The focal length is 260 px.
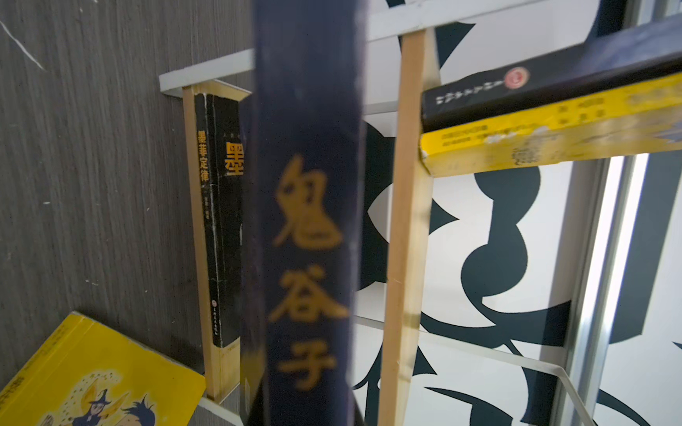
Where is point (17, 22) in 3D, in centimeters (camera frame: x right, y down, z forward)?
(-18.0, -10.0, 13.3)

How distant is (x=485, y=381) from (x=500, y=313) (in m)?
0.11

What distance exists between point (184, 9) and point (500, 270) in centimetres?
48.2

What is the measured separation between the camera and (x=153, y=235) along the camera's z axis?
8.37 inches

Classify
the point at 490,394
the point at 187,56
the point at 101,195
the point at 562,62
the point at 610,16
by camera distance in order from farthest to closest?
the point at 490,394
the point at 610,16
the point at 187,56
the point at 101,195
the point at 562,62

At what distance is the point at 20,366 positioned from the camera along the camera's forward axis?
14.0 centimetres

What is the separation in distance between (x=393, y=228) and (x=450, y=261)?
0.32 meters

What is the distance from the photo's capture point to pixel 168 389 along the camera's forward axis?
214 millimetres

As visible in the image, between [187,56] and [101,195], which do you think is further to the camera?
[187,56]

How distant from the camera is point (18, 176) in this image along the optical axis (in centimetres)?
13.6

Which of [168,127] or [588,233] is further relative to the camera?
[588,233]

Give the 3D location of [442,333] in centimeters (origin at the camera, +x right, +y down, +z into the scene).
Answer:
(16.5, 18.8, 44.6)

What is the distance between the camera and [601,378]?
34.8 centimetres

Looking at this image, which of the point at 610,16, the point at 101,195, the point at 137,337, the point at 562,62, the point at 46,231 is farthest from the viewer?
the point at 610,16

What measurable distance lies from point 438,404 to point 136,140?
55.7 centimetres

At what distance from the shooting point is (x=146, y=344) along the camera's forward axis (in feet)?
0.70

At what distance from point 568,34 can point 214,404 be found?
562 millimetres

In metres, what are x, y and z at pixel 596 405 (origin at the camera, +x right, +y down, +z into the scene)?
(0.341, 0.243, 0.381)

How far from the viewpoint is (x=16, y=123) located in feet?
0.44

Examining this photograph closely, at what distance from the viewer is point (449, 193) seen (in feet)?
1.38

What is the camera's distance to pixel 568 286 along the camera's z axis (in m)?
0.38

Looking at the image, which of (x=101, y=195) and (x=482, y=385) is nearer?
(x=101, y=195)

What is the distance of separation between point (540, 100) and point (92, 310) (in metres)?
0.30
